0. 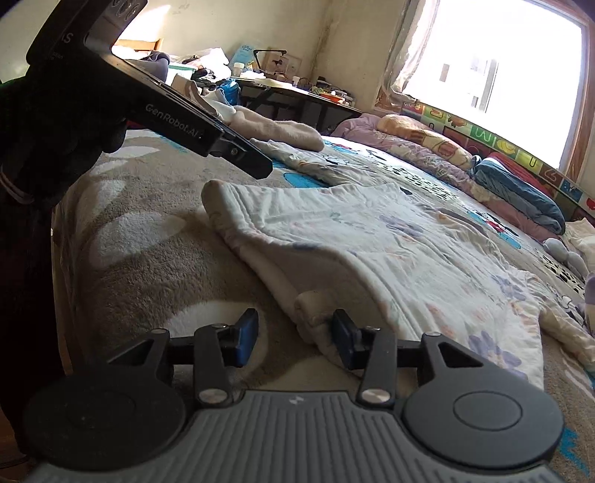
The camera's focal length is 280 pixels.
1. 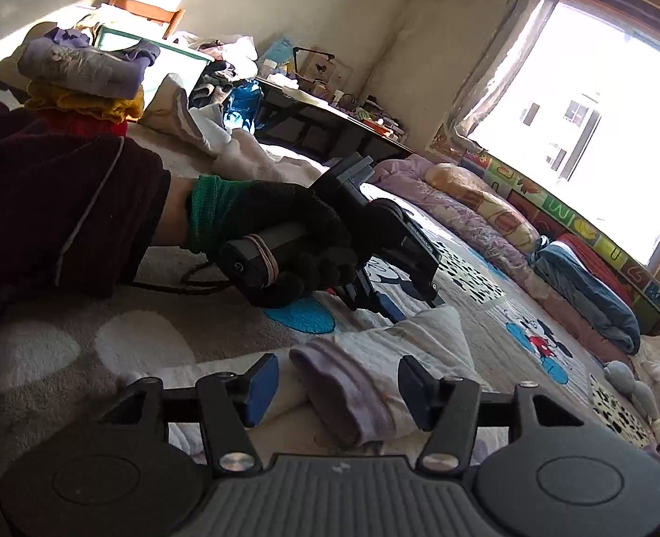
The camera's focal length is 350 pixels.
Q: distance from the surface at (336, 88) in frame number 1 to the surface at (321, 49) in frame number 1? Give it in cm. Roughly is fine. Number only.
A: 32
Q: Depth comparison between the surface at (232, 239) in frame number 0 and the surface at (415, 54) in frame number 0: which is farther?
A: surface at (415, 54) in frame number 0
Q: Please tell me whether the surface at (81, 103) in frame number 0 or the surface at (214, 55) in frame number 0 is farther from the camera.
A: surface at (214, 55) in frame number 0
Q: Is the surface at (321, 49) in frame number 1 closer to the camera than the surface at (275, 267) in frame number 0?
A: no
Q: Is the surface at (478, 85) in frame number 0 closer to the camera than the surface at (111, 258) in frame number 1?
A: no
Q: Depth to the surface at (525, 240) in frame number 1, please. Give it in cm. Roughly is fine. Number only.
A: 123
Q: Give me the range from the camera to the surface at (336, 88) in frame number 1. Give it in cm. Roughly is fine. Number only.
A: 213
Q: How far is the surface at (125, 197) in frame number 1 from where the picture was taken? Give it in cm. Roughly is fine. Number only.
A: 20
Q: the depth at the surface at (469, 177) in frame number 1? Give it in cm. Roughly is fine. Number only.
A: 151
